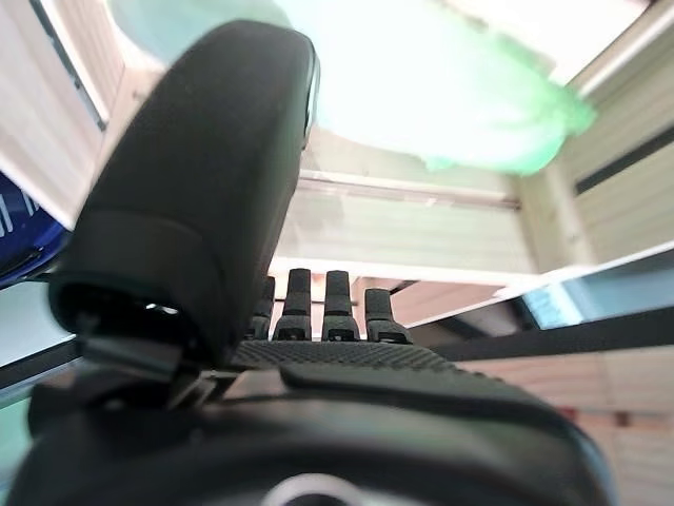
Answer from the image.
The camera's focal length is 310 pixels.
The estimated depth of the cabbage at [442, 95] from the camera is 18.2 cm.
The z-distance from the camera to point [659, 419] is 22.0 cm.
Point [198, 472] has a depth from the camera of 4.0 cm.
